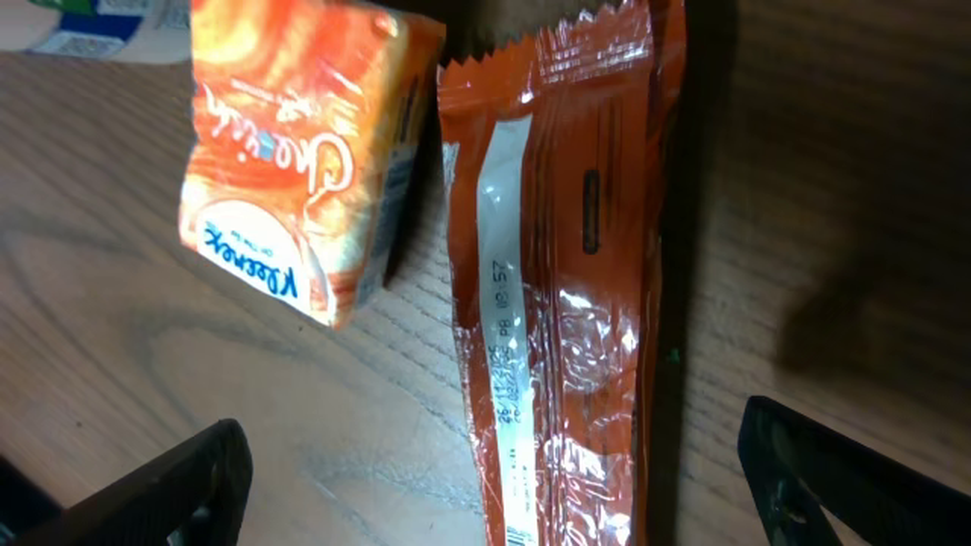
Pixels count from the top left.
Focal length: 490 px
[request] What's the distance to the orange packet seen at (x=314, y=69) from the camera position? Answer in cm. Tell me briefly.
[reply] 9.9 centimeters from the camera.
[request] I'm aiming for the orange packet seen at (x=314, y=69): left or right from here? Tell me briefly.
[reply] left
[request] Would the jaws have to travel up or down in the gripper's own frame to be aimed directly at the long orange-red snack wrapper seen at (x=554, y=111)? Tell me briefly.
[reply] Shift up.
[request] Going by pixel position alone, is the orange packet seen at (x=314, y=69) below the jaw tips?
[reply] No.
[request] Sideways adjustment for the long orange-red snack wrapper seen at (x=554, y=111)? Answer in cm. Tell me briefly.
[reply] It comes to 1.4 centimeters right.
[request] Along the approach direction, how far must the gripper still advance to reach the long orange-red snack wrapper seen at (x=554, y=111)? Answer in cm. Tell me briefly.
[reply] 2.3 centimeters along the approach axis.
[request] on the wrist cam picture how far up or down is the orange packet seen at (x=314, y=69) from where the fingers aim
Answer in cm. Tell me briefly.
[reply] Target offset 6.7 centimeters up.
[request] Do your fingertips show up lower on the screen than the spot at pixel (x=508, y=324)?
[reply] Yes.
